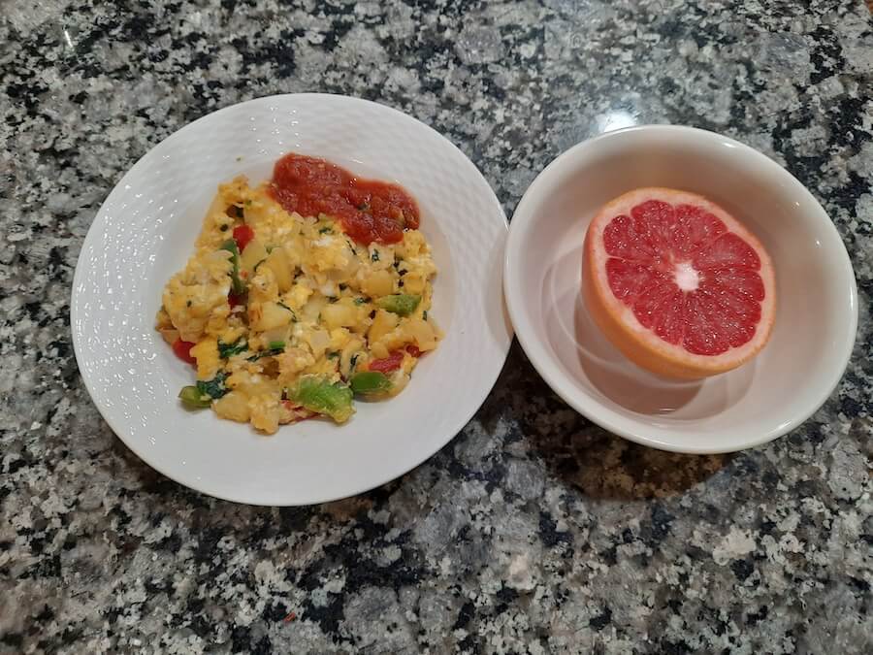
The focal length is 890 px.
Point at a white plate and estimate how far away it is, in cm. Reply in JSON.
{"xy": [169, 238], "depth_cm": 47.1}
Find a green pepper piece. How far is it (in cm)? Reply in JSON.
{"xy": [323, 397], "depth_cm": 43.3}
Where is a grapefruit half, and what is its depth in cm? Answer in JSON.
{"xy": [677, 282], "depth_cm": 42.7}
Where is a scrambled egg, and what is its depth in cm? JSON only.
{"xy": [296, 312], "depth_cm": 45.5}
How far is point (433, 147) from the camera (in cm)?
47.3
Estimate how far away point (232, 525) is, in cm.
44.7
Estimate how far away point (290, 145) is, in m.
0.485
